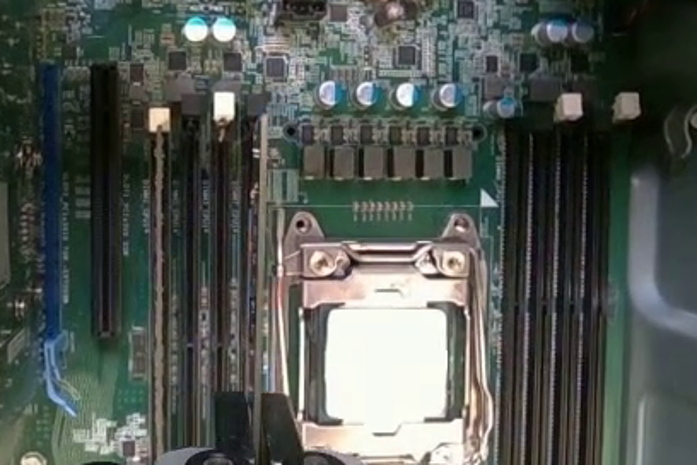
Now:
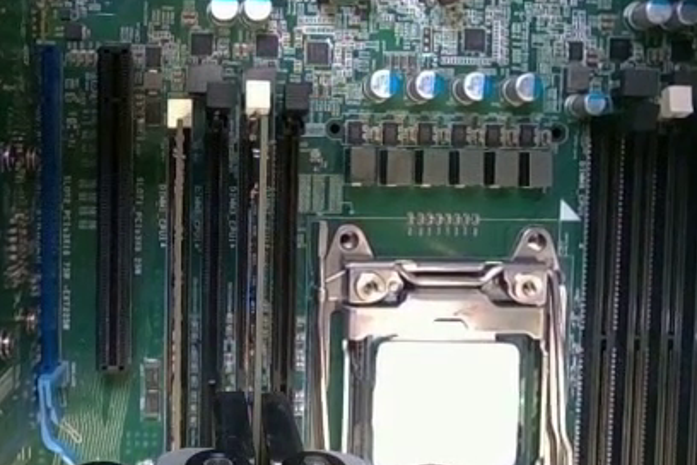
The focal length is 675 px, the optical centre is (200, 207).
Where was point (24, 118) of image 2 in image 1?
[32, 125]
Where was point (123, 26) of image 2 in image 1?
[111, 46]
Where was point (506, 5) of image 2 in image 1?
[433, 26]
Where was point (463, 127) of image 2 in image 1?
[399, 128]
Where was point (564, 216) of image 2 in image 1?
[484, 202]
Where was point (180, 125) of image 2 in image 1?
[159, 130]
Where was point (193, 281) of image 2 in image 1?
[173, 260]
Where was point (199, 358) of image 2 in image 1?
[178, 326]
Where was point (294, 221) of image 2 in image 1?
[257, 209]
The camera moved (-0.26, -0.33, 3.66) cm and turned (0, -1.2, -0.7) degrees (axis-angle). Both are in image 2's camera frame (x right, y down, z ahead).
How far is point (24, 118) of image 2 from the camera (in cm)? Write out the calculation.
Same point in image 1: (32, 125)
Lens distortion: small
With the camera's turn undone = (32, 125) rotated by (0, 1.2, 0.7) degrees = (48, 123)
Parallax in x = 48 − 24 = 24 px
Pixels from centre = 48 − 200 = -152 px
Depth = (focal length × move right − pixels from centre × move ahead) / parallax = (675 × (-0.26) − (-152) × 3.66) / 24 = (-175.5 − (-556.32)) / 24 = 380.82 / 24 = 15.9 cm
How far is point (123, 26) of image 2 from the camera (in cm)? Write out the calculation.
Same point in image 1: (111, 46)
Lens distortion: small
With the camera's turn undone = (111, 46) rotated by (0, 1.2, 0.7) degrees = (127, 45)
Parallax in y = 45 − 26 = 19 px
Pixels from centre = 45 − 207 = -162 px
Depth = (focal length × move down − pixels from centre × move ahead) / parallax = (675 × (-0.33) − (-162) × 3.66) / 19 = (-222.75 − (-592.92)) / 19 = 370.17 / 19 = 19.5 cm
